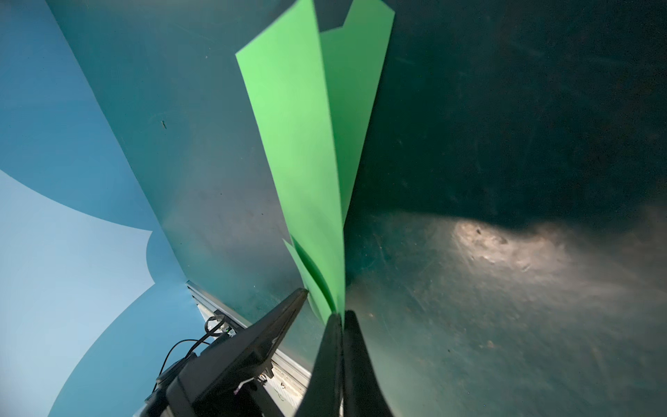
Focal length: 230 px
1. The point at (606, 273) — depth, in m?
About 0.080 m from the camera.
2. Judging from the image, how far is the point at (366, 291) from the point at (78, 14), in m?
Estimated: 0.572 m.
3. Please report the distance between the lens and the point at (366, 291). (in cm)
It's roughly 16.6 cm from the lens.
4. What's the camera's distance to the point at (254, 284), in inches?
Maybe 12.0 in.
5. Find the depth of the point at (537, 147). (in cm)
About 7.9 cm.
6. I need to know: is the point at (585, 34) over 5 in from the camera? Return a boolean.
false
